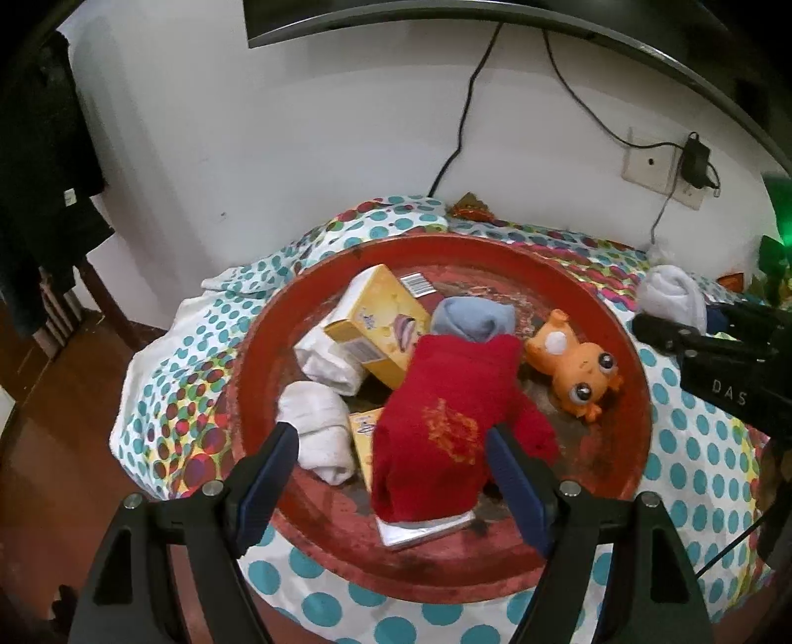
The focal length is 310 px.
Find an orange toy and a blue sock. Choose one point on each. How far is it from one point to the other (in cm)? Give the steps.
Orange toy: at (577, 367), depth ~ 18.9 cm
Blue sock: at (473, 320), depth ~ 18.5 cm
Difference across the image ~ 8.8 cm
Depth difference = 18.9 - 18.5 = 0.4 cm
Straight-line distance = sqrt(difference across the image**2 + depth difference**2) = sqrt(8.8**2 + 0.4**2) = 8.8 cm
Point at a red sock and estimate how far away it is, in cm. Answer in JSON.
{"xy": [446, 421], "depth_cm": 12.9}
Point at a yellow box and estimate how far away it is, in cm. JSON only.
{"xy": [381, 317], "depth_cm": 18.2}
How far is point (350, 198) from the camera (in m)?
0.469
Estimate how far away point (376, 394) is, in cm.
22.7
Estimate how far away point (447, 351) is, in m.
0.155
